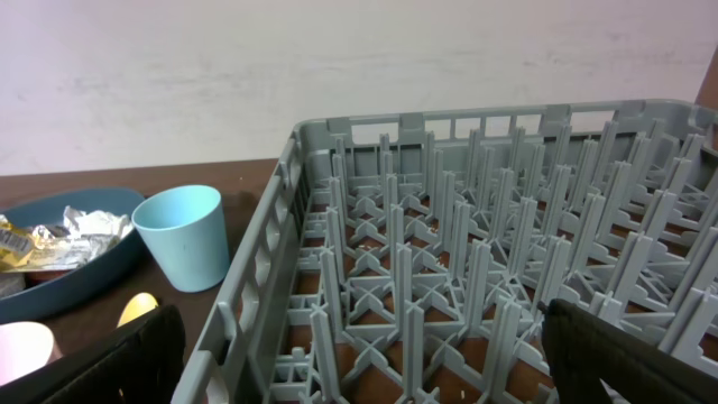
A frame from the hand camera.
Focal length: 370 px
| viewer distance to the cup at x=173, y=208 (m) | 0.35 |
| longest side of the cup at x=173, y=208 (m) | 0.10 |
